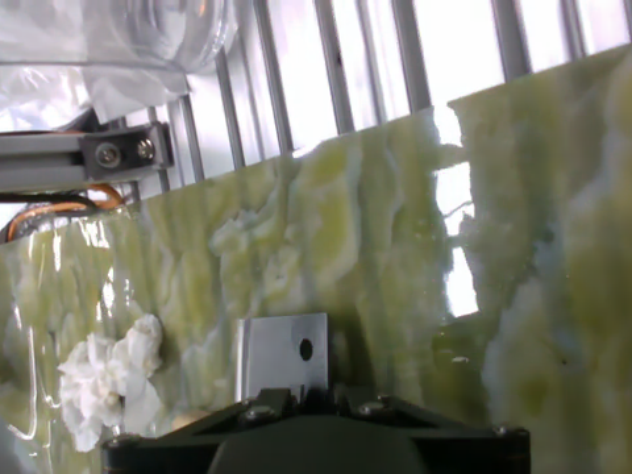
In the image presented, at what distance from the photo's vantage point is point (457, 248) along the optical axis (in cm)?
21.6

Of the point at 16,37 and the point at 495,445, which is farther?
the point at 16,37

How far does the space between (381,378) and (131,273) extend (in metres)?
0.227

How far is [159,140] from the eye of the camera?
35.6cm

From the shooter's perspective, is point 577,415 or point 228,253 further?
point 228,253

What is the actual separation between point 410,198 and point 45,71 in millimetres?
294

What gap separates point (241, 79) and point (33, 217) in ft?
1.070

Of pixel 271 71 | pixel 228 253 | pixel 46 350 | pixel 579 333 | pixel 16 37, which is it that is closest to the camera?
pixel 579 333

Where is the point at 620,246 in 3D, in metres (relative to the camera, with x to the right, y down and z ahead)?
(0.089, 0.003, 0.174)

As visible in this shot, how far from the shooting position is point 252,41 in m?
0.289

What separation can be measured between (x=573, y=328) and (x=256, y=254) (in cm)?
16.5

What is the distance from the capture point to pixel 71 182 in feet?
1.172

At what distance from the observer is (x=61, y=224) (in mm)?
499

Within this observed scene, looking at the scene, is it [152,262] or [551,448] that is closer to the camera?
[551,448]

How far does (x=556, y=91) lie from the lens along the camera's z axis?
0.182 m

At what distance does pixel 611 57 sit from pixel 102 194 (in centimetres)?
35.1

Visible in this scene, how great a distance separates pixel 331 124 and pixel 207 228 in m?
0.114

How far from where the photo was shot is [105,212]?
43.2 cm

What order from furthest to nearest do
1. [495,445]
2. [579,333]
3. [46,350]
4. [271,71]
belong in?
[46,350] → [271,71] → [579,333] → [495,445]

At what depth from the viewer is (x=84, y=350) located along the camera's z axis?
0.471 metres

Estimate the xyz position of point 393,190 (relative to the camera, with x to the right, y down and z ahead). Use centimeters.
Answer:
(3.0, -1.8, 23.4)

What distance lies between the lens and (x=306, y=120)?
26.8 cm

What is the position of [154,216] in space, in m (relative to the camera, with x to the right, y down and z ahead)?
(-0.103, -0.013, 0.381)
